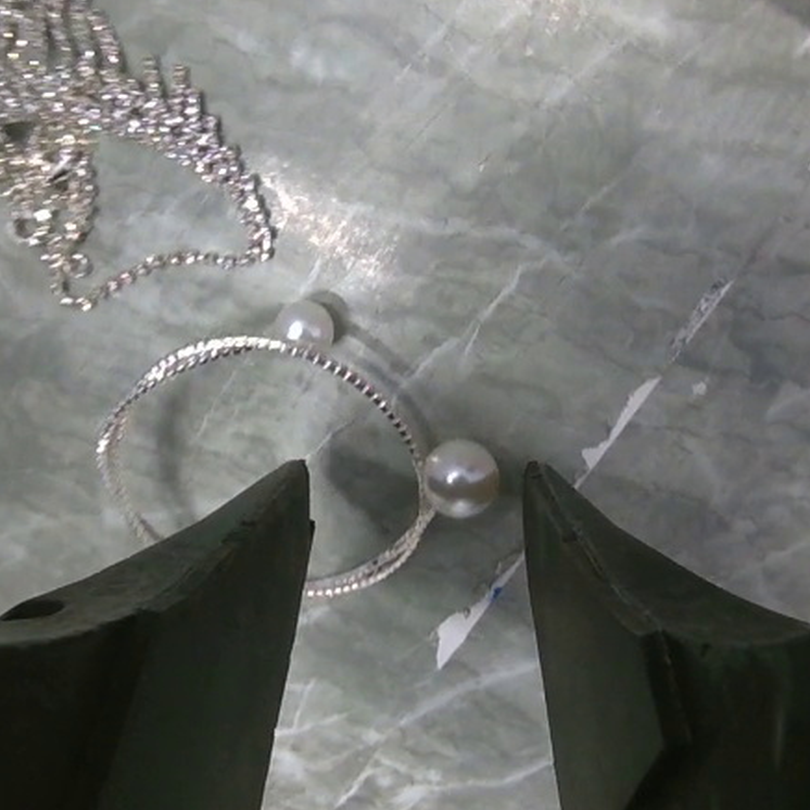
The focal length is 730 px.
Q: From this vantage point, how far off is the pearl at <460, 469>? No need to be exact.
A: 0.15 metres.
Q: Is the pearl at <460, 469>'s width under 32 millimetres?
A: Yes.
